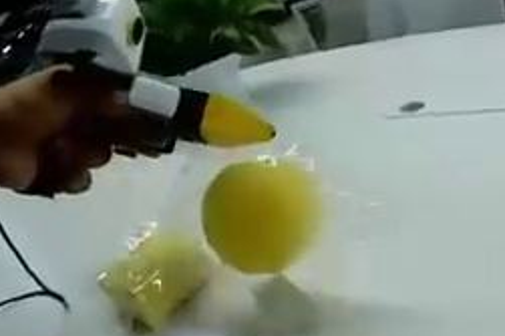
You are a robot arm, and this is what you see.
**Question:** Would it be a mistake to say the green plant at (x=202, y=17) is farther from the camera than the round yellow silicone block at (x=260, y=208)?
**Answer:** no

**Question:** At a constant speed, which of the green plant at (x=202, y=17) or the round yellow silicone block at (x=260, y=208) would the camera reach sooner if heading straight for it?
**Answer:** the round yellow silicone block

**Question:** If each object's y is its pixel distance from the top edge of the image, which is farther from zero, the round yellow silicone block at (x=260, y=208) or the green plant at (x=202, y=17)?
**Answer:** the round yellow silicone block

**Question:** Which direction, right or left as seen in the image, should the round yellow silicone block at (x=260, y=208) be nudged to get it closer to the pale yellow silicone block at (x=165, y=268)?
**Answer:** left

